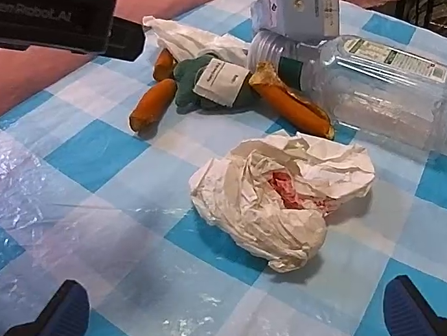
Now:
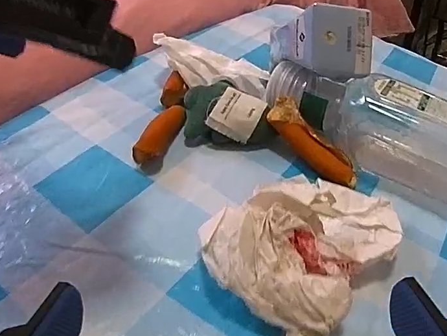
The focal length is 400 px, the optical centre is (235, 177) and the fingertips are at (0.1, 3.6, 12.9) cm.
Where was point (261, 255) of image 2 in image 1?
[242, 195]
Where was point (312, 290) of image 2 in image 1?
[289, 221]
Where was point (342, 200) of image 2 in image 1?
[319, 148]
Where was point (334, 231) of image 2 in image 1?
[313, 176]
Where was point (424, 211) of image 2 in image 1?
[400, 157]
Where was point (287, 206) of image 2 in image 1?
[265, 153]
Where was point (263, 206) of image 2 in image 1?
[244, 155]
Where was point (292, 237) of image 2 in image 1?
[271, 178]
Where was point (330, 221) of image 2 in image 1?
[309, 167]
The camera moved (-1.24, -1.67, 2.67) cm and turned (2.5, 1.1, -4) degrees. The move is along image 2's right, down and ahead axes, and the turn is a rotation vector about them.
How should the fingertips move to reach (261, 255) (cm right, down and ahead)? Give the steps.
Same point in image 1: (242, 195)
Lens distortion: small
Without the rotation = (242, 195) rotated by (-2.5, -1.1, 4) degrees = (232, 213)
Parallax in y = 213 - 255 = -42 px
Pixels from centre = 213 - 177 = 36 px
Depth = (focal length * move down - pixels from centre * move ahead) / parallax = (400 * (-1.67) - 36 * 2.67) / (-42) = (-668 - 96.12) / (-42) = -764.12 / (-42) = 18.2 cm
Right of the camera = (x - centre x) * depth / focal length = (261 - 235) * 18.2 / 400 = 1.2 cm
Down from the camera = (y - centre y) * depth / focal length = (255 - 177) * 18.2 / 400 = 3.5 cm
Offset = (right, down, depth) - fingertips = (1.2, 3.5, 18.2) - (0.1, 3.6, 12.9) = (1.1, -0.1, 5.3) cm
Between the fingers? no
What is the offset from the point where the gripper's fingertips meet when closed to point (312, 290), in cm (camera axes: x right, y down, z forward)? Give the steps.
Same point in image 1: (289, 221)
Lens distortion: too large to triangulate
Depth ≈ 16.2 cm
Right of the camera ≈ 3.2 cm
Down from the camera ≈ 4.8 cm
Offset = (right, down, depth) - fingertips = (3.2, 4.8, 16.2) - (0.1, 3.6, 12.9) = (3.1, 1.2, 3.3) cm
Between the fingers? no
